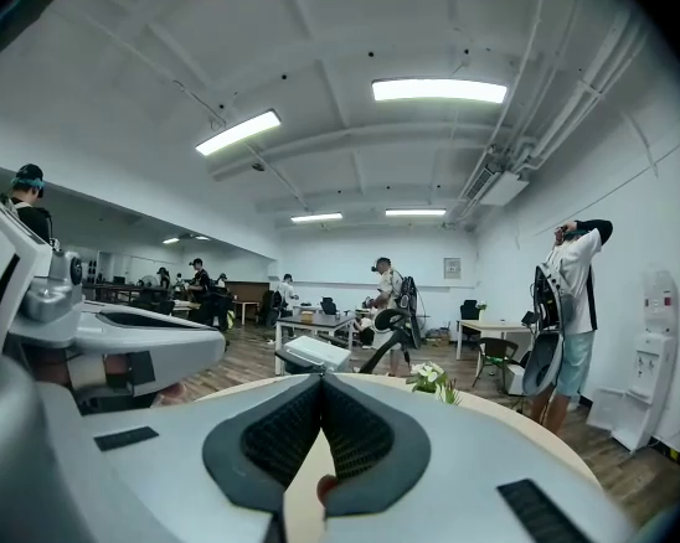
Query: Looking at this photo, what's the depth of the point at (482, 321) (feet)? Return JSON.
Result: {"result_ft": 9.3}
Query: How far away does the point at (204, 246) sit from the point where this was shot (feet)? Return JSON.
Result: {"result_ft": 16.1}
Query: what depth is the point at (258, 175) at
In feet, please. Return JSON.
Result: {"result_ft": 11.4}
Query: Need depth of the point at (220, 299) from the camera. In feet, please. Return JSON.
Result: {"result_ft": 8.3}
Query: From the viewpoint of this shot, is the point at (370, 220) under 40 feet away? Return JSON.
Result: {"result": true}
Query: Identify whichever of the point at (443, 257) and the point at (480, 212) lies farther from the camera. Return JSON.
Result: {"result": "point at (443, 257)"}
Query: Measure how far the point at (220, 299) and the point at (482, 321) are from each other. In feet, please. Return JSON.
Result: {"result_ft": 14.3}
